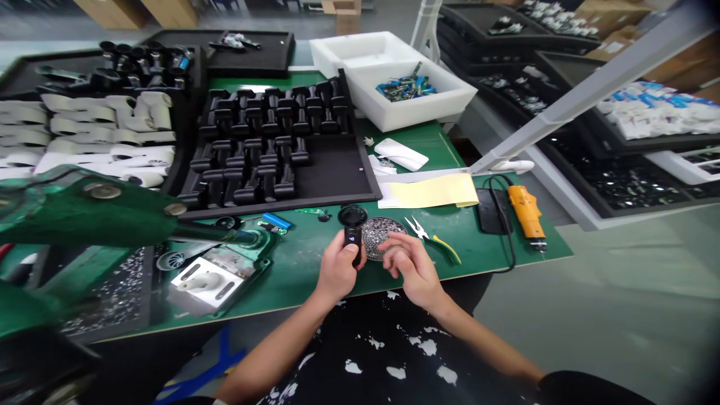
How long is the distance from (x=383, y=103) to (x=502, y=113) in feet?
1.41

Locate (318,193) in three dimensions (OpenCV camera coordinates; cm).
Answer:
(-10.6, -3.1, 40.2)

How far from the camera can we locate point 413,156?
481mm

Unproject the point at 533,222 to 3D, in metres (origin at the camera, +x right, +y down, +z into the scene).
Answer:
(0.391, 0.056, 0.404)

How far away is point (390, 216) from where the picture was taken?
415 millimetres

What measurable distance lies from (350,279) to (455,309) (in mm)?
171

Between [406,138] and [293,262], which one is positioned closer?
[293,262]

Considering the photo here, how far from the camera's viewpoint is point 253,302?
33.1 cm

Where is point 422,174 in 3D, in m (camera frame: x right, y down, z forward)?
(0.160, -0.108, 0.484)

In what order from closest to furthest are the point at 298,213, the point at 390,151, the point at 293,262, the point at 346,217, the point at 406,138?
the point at 346,217 < the point at 293,262 < the point at 298,213 < the point at 390,151 < the point at 406,138

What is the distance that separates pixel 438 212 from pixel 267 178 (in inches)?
16.29

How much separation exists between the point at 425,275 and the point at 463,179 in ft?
0.99

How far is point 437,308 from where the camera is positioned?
0.25 m

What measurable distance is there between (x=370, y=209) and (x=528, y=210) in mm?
373

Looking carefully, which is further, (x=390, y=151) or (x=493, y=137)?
(x=493, y=137)

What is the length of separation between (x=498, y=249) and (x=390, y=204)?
280mm

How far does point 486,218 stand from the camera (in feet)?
1.39

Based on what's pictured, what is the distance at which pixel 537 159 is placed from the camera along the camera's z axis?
0.54 meters

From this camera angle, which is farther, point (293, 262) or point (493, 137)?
point (493, 137)

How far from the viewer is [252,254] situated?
0.34m

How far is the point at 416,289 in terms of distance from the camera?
24.7 cm

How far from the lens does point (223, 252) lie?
33.2 centimetres

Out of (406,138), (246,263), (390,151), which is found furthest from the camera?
(406,138)
